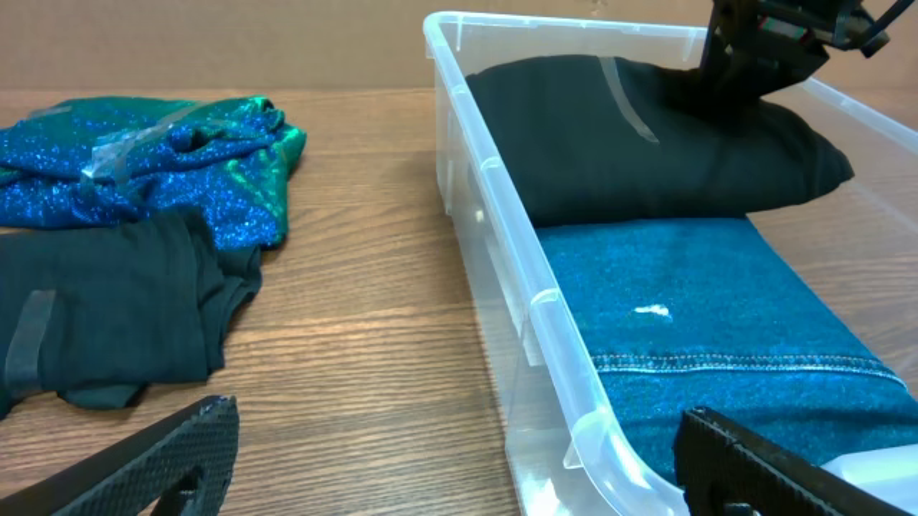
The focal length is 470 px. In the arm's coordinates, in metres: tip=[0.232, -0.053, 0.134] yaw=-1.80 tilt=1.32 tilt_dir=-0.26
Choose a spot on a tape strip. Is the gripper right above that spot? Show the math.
Tape strip: at (23, 386)
Going straight down, the gripper lands: below the image
Offset right in the image ≈ -0.200 m
Offset up in the image ≈ 0.079 m
Image right, in the arm's axes = (cos(yaw), sin(yaw)) = (cos(-1.80), sin(-1.80)) = (-0.227, -0.974)
Image up, in the arm's axes = (-sin(yaw), cos(yaw)) = (0.974, -0.227)
Move = offset right · image right + offset up · image up = -0.200 · (-0.227, -0.974) + 0.079 · (0.974, -0.227) = (0.122, 0.177) m
Goal = tip + move = (0.232, -0.053) + (0.122, 0.177) = (0.354, 0.124) m
Length of the move = √(0.122² + 0.177²) = 0.215 m
Lined up (within 0.02 m)? 0.215 ≥ 0.02, so no
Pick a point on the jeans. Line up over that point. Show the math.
Jeans: at (709, 330)
Going straight down, the gripper lands: below the image
Offset right in the image ≈ 0.143 m
Offset up in the image ≈ 0.112 m
Image right, in the arm's axes = (cos(yaw), sin(yaw)) = (cos(-1.80), sin(-1.80)) = (-0.227, -0.974)
Image up, in the arm's axes = (-sin(yaw), cos(yaw)) = (0.974, -0.227)
Move = offset right · image right + offset up · image up = 0.143 · (-0.227, -0.974) + 0.112 · (0.974, -0.227) = (0.077, -0.165) m
Goal = tip + move = (0.232, -0.053) + (0.077, -0.165) = (0.309, -0.218) m
Length of the move = √(0.077² + (-0.165)²) = 0.182 m
Lined up before the move (within 0.02 m)? 0.182 ≥ 0.02, so no
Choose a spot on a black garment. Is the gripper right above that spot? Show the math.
Black garment: at (735, 162)
Going straight down, the gripper lands: below the image
Offset right in the image ≈ 0.180 m
Offset up in the image ≈ 0.214 m
Image right, in the arm's axes = (cos(yaw), sin(yaw)) = (cos(-1.80), sin(-1.80)) = (-0.227, -0.974)
Image up, in the arm's axes = (-sin(yaw), cos(yaw)) = (0.974, -0.227)
Move = offset right · image right + offset up · image up = 0.180 · (-0.227, -0.974) + 0.214 · (0.974, -0.227) = (0.168, -0.224) m
Goal = tip + move = (0.232, -0.053) + (0.168, -0.224) = (0.400, -0.277) m
Length of the move = √(0.168² + (-0.224)²) = 0.280 m
Lined up (within 0.02 m)? 0.280 ≥ 0.02, so no
